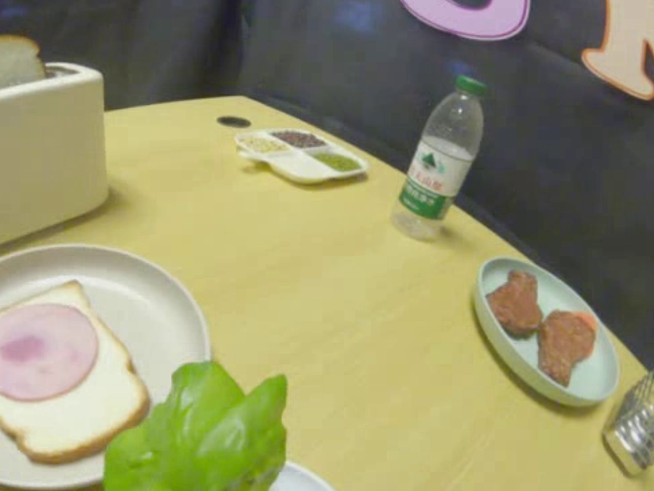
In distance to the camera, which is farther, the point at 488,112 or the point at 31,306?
the point at 488,112

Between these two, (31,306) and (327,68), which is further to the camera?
(327,68)

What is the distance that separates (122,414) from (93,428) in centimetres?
1.9

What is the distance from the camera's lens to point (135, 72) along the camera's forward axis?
830mm

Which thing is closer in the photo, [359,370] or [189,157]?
[359,370]

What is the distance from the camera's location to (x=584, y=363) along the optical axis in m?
0.409

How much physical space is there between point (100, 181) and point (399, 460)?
0.388 metres

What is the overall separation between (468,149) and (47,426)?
0.477 m

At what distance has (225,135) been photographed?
26.10 inches

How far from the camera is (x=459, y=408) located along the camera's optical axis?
338 mm

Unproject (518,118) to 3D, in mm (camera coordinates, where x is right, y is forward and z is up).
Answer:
(306, 616, 240)

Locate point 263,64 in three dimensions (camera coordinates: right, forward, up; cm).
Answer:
(-10.6, 90.5, 46.8)

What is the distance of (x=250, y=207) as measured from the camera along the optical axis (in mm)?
495

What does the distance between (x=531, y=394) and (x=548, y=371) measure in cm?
3.0

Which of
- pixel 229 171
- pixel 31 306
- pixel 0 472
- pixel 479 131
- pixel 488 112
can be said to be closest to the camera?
pixel 0 472

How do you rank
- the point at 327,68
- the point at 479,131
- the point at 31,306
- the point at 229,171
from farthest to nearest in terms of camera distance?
the point at 327,68
the point at 229,171
the point at 479,131
the point at 31,306

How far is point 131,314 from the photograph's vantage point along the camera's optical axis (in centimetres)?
29.5

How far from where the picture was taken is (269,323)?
0.351 meters

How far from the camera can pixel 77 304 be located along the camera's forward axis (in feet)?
0.882

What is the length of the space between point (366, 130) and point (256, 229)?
46.9 centimetres

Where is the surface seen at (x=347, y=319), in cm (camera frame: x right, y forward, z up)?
(1.9, 38.5, -7.3)

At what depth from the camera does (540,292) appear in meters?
0.497

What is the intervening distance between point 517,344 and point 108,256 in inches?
15.56
